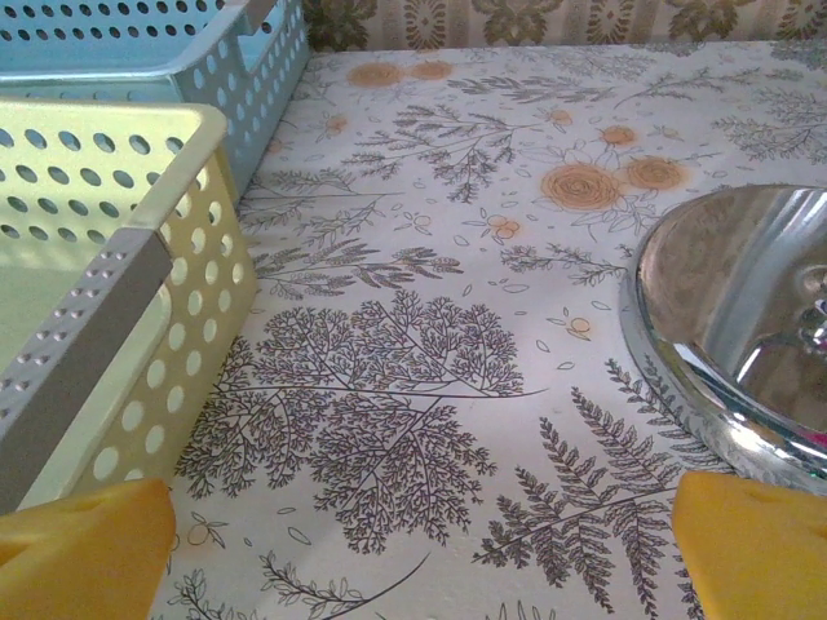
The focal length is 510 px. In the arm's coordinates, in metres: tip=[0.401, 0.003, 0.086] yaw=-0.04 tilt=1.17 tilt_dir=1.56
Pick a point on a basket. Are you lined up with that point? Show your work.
Basket: pixel (127, 277)
Where the gripper would land, going straight down: (437, 595)
Gap right in the image: about -0.071 m
Gap up in the image: about 0.053 m
Image right, in the arm's axes = (cos(yaw), sin(yaw)) = (cos(-0.04), sin(-0.04)) = (0.999, -0.040)
Image up, in the arm's axes = (-sin(yaw), cos(yaw)) = (0.040, 0.999)
Move = gap right * image right + gap up * image up = -0.071 * (0.999, -0.040) + 0.053 * (0.040, 0.999) = (-0.069, 0.056) m
New position = tip + move = (0.401, 0.003) + (-0.069, 0.056) = (0.332, 0.059) m
Length of the move = sqrt((-0.069)^2 + 0.056^2) = 0.089 m
Lined up (within 0.02 m)? 0.089 >= 0.02, so no
